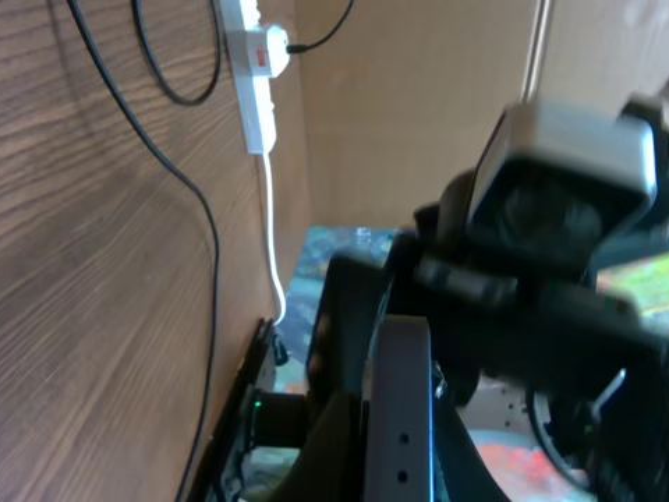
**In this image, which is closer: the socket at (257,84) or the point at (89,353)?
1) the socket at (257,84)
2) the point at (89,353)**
2) the point at (89,353)

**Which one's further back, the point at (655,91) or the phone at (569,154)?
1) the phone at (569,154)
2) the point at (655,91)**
2) the point at (655,91)

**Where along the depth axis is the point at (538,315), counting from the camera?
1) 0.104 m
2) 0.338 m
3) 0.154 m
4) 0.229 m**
3) 0.154 m

